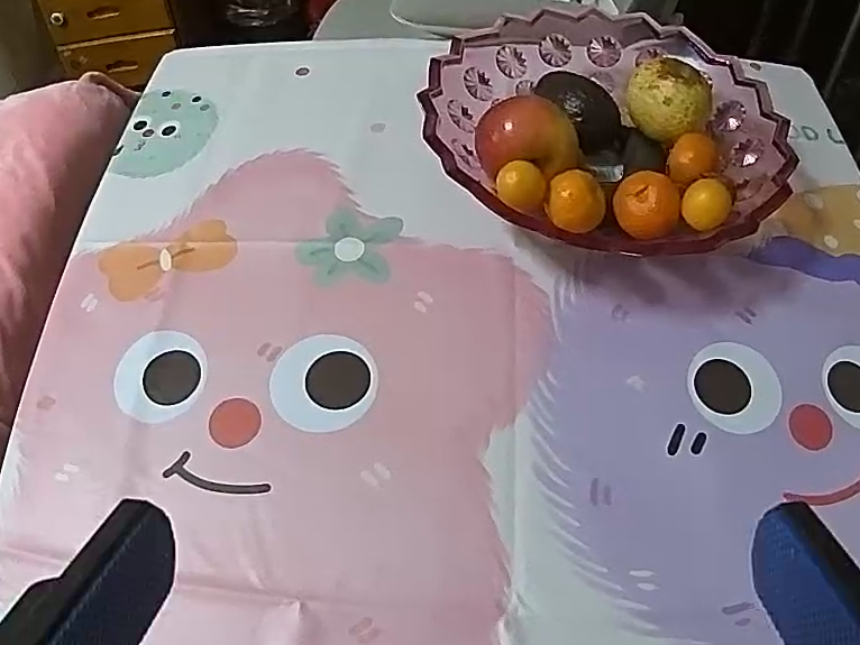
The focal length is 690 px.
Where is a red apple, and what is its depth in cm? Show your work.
Location: (524, 126)
Opposite edges: (476, 150), (574, 128)
Size in the image = √((574 - 476)² + (150 - 128)²) = 100 px
True size ≈ 6.5 cm
Depth = focal length × true size / size in the image = 690 × 6.5 / 100 = 44.9 cm
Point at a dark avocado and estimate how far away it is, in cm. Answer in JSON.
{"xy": [586, 100], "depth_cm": 49.5}
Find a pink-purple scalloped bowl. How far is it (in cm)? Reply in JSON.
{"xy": [493, 65], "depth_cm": 52.8}
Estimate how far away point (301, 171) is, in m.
0.53
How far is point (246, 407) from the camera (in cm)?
41.1
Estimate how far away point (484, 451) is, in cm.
39.7
